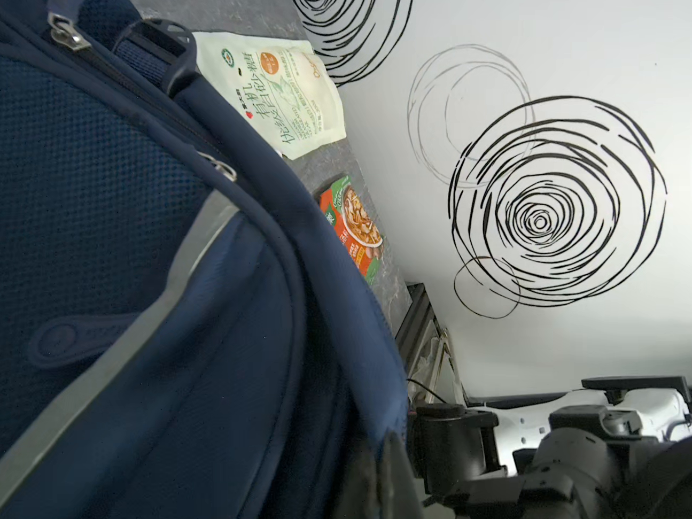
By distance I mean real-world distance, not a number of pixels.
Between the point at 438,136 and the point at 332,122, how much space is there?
0.611 feet

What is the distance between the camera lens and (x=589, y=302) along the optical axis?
57.1 cm

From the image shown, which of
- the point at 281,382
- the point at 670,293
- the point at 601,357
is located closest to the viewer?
the point at 281,382

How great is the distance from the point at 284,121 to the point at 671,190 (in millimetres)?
538

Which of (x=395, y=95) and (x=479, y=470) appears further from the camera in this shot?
(x=395, y=95)

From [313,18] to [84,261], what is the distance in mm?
590

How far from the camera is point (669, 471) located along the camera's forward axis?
17.9 cm

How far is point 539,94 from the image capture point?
485 mm

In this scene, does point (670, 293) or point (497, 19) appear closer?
point (497, 19)

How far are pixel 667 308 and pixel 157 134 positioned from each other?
704 mm

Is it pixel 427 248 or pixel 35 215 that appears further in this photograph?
pixel 427 248

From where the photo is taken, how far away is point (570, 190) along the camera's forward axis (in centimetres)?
51.7

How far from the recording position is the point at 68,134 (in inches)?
5.15

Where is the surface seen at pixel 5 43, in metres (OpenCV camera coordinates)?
(-0.120, -0.072, 0.136)

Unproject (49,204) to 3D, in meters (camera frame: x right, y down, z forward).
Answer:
(-0.097, -0.017, 0.127)

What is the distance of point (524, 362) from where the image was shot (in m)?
0.670

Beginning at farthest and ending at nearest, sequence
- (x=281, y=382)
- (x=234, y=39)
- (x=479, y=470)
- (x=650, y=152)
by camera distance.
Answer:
(x=650, y=152) → (x=234, y=39) → (x=479, y=470) → (x=281, y=382)

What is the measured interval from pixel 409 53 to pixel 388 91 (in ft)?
0.204

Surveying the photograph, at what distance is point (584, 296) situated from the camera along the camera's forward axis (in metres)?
0.572

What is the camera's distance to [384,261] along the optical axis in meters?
0.586

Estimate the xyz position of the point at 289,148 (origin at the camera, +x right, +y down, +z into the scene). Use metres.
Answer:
(-0.065, -0.124, 0.429)

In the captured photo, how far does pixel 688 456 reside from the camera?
178mm

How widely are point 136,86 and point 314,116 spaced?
1.155ft
